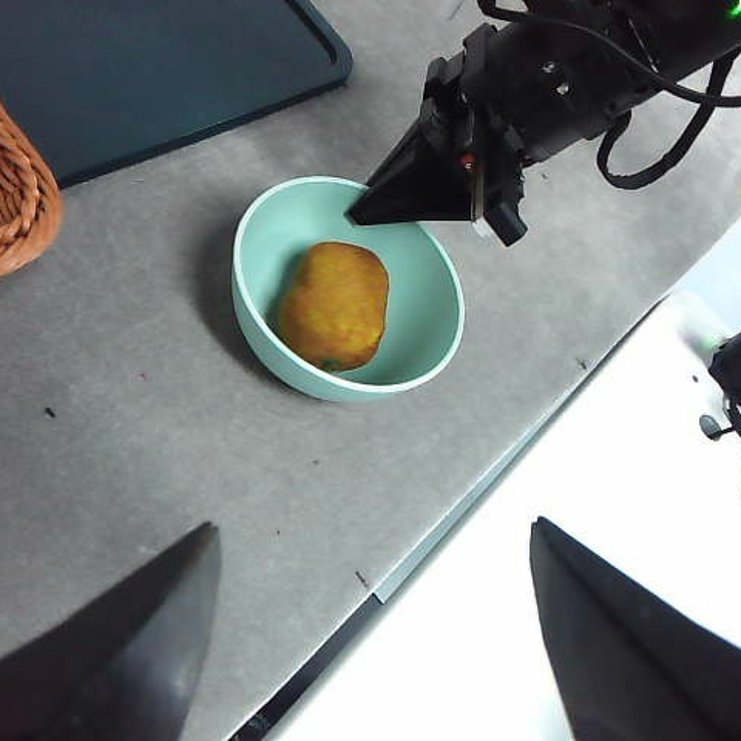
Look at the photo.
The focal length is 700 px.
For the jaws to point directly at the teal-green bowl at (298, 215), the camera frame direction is up.
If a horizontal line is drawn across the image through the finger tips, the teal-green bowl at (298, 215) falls above it.
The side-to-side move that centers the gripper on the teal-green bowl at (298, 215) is 4 cm to the left.
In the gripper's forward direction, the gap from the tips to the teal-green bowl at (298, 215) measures 27 cm.
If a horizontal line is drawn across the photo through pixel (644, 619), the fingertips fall above it.
